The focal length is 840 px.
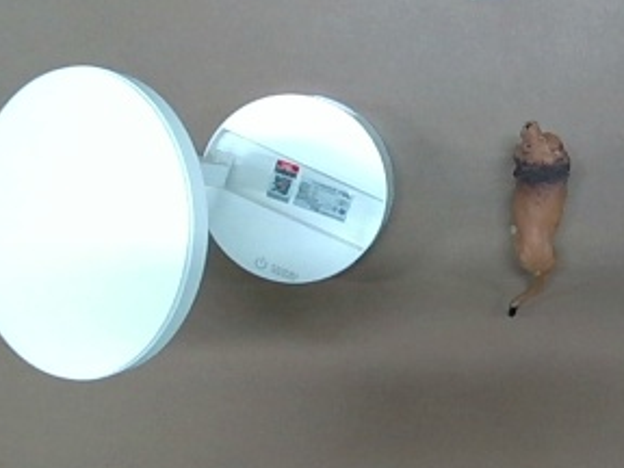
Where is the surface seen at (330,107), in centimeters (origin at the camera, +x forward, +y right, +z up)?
(50.8, 1.2, 7.6)

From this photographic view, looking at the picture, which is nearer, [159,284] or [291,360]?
[159,284]

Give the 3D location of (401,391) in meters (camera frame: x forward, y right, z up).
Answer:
(0.562, 0.061, -0.104)

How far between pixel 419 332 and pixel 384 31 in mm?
196

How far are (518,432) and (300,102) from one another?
0.258m

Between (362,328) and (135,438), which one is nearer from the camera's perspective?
(362,328)

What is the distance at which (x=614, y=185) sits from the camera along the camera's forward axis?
51.2 centimetres

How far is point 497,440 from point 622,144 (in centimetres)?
21.3

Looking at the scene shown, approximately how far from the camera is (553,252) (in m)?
0.490

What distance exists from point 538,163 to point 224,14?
0.747ft

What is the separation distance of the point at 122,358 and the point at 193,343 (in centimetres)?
27.3

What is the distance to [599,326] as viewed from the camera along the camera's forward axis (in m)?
0.528

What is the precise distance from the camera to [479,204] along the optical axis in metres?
0.532

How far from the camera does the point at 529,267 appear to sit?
0.492 m

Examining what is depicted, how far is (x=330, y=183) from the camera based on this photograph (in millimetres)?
519

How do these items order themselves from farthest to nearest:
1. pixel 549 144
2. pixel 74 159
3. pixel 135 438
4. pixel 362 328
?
pixel 135 438 → pixel 362 328 → pixel 549 144 → pixel 74 159

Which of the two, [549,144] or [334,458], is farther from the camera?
[334,458]

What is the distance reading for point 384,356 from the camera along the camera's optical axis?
56.1 centimetres

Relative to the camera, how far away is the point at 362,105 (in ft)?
1.764

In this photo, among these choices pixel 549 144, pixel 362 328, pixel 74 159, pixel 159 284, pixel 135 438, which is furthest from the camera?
pixel 135 438

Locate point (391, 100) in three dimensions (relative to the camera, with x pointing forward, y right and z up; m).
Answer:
(0.534, 0.051, 0.085)

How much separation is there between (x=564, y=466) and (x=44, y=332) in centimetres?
36.1

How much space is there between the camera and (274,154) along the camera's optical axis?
1.711ft
